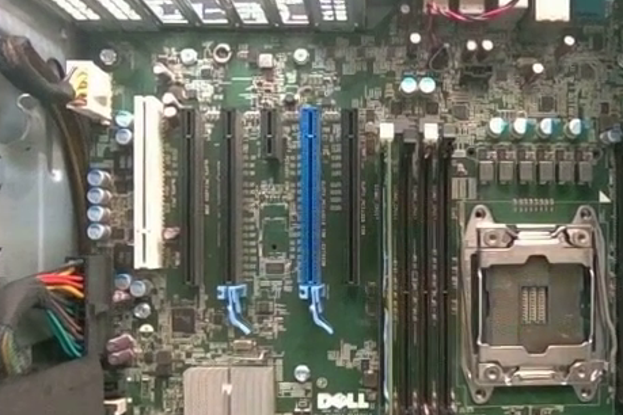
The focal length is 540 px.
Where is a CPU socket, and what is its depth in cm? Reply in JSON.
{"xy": [534, 332], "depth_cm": 28.2}
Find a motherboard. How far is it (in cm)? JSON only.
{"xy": [373, 235], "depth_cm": 28.3}
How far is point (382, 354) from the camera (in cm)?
28.1
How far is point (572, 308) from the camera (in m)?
0.283
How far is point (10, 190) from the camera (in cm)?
23.0
